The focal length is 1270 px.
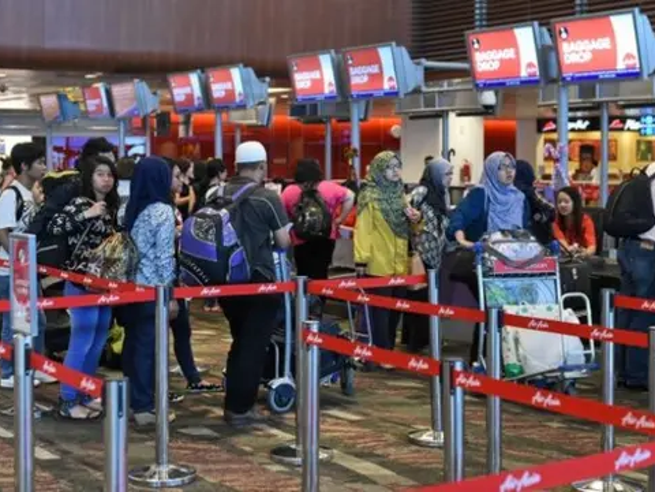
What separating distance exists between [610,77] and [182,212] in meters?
4.43

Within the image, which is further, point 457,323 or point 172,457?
point 457,323

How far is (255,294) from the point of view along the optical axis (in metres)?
6.21

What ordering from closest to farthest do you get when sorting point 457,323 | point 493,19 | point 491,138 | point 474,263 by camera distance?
point 474,263, point 457,323, point 493,19, point 491,138

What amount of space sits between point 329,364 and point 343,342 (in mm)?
2203

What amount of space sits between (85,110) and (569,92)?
1083 cm

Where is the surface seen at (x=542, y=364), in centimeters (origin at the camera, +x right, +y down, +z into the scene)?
(113, 62, 668)

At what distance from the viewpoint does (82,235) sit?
6.52m

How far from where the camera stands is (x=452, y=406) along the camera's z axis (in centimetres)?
400

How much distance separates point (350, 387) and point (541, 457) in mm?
1805

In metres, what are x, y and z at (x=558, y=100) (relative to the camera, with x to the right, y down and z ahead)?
(1.89, -1.19, 10.39)

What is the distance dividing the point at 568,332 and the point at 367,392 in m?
2.67

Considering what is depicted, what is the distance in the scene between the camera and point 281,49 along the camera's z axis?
17.6m

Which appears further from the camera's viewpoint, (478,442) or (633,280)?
(633,280)

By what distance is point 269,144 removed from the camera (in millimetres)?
27722

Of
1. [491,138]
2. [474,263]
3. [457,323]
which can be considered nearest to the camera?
[474,263]

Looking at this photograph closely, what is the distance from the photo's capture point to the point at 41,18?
53.2 feet

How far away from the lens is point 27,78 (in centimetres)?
1890

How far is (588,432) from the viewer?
634cm

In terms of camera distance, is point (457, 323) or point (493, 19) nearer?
point (457, 323)

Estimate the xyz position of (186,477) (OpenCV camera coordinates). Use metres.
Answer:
(-0.59, 0.97, 5.36)

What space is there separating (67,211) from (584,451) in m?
2.81

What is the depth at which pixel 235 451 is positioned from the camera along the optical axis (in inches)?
233
